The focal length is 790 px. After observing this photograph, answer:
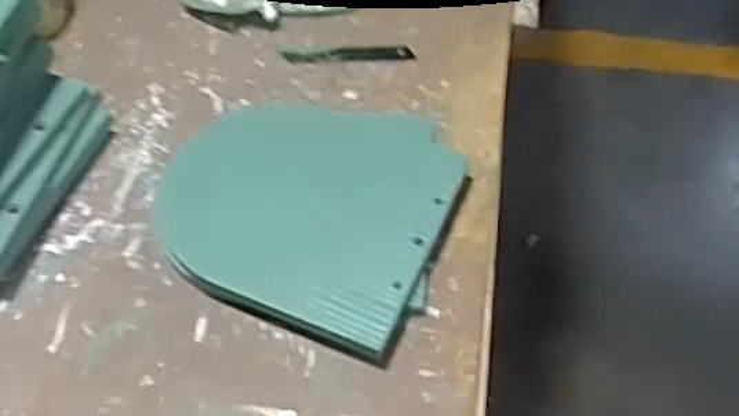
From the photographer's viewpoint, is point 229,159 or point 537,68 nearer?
point 229,159

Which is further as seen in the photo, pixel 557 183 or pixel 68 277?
pixel 557 183

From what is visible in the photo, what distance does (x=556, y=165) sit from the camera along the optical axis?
2.026m

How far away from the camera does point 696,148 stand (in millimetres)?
1873

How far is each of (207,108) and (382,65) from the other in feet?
0.438

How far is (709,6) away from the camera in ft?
6.990

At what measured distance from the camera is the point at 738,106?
1.839m

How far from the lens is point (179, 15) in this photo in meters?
0.624

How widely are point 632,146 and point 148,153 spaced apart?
5.328 feet

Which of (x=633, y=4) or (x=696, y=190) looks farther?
(x=633, y=4)

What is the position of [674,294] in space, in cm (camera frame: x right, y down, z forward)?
(70.9, 20.0, 182.2)

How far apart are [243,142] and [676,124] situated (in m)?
1.620

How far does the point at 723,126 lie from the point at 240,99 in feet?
5.154

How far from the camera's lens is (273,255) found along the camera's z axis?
1.593ft

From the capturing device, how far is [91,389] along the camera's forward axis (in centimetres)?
44.2

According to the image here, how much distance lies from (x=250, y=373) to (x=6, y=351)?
14.3 cm

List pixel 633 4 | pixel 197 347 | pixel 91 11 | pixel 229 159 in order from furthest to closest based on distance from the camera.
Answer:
pixel 633 4 → pixel 91 11 → pixel 229 159 → pixel 197 347

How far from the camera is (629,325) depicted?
6.147 feet

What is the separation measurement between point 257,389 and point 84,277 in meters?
0.134

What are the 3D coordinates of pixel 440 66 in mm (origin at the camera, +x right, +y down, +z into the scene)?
(53, -106, 589)

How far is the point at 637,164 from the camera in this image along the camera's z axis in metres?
1.936

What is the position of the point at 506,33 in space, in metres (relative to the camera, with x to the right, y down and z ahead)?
(0.106, -0.135, 0.609)

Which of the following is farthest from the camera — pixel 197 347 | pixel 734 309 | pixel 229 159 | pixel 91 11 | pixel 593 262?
pixel 593 262
